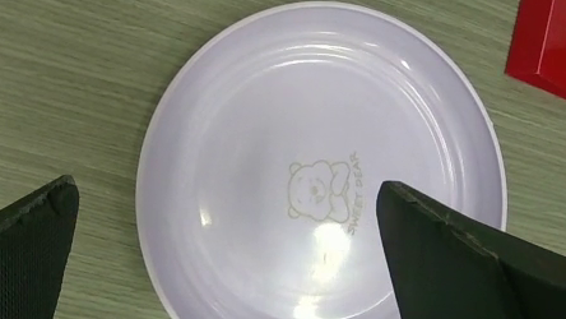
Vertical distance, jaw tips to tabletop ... 112 mm
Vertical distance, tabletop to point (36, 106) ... 0 mm
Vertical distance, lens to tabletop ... 260 mm
